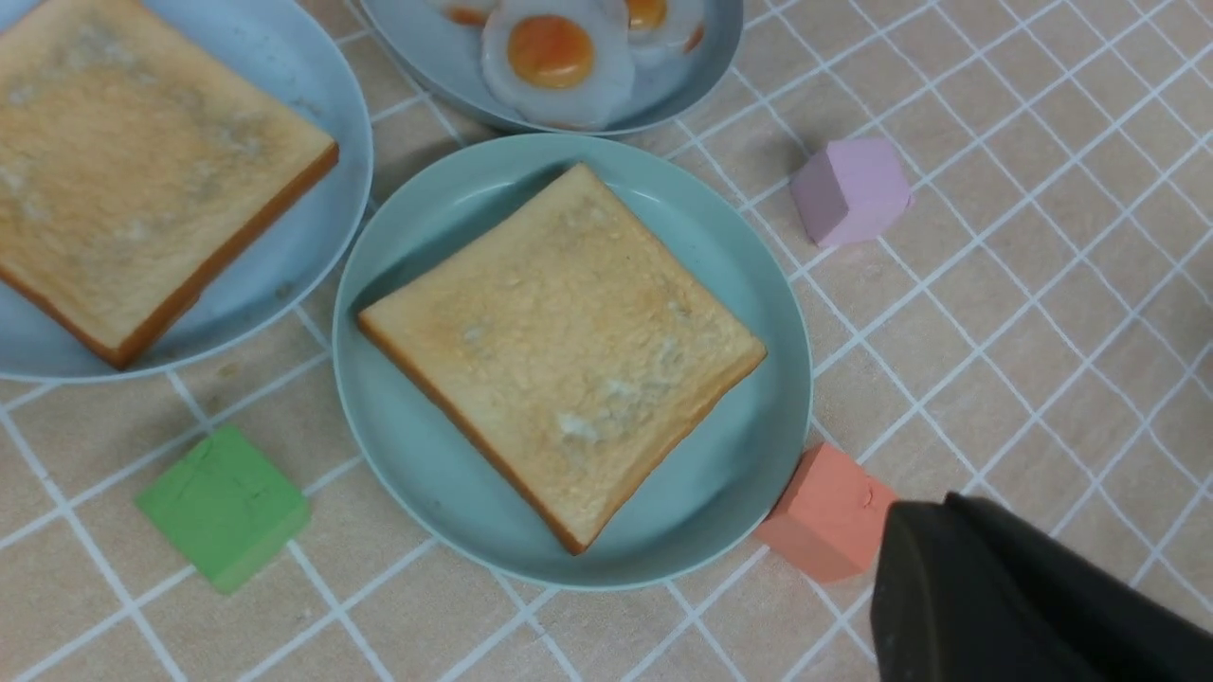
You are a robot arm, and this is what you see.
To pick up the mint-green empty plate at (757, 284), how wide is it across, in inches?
7.3
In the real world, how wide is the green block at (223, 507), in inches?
1.7
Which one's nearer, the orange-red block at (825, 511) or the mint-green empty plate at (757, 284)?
orange-red block
